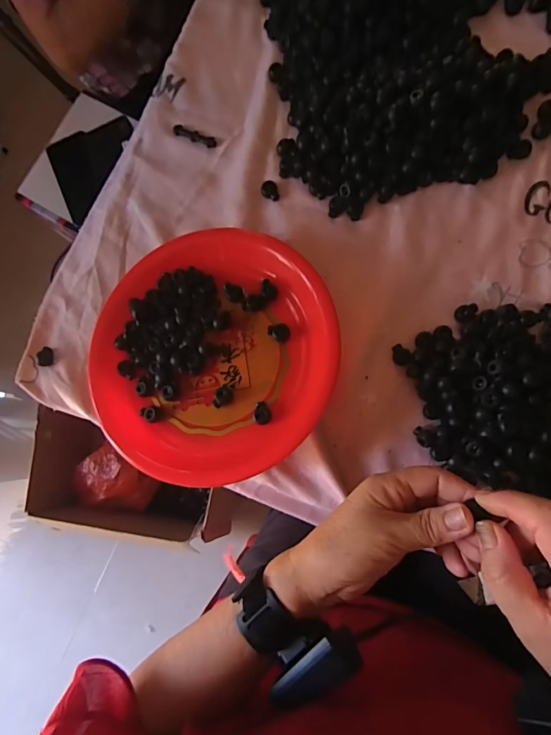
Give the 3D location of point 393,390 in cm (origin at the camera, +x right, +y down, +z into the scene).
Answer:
(12.2, 2.6, 40.6)

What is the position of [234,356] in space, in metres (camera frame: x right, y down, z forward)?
(-0.042, -0.009, 0.410)

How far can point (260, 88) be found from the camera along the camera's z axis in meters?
0.483

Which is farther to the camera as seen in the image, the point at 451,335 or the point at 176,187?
the point at 176,187

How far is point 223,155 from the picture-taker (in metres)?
0.477

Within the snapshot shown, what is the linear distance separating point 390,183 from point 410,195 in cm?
2.6

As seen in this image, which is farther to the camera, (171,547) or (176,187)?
(171,547)

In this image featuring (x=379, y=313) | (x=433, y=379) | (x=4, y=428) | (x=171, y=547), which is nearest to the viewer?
(x=433, y=379)

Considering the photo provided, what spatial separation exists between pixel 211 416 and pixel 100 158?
0.511 meters

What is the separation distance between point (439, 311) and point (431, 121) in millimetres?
191

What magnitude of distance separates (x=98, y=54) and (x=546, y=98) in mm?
620

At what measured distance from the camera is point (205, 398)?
1.337ft

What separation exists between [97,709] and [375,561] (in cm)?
22.2

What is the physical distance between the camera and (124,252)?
47.2cm

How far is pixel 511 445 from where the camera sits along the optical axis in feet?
1.183

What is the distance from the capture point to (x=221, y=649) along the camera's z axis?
0.273m

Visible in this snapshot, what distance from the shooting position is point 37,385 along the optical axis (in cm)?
44.7

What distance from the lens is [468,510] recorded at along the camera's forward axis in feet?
0.803

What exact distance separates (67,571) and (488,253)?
3.254 ft

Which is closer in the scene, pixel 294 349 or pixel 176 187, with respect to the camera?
pixel 294 349

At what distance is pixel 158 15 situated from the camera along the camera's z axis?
633 mm

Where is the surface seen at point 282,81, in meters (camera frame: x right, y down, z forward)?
(0.009, -0.326, 0.478)

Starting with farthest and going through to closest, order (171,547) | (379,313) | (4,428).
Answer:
(4,428) > (171,547) > (379,313)
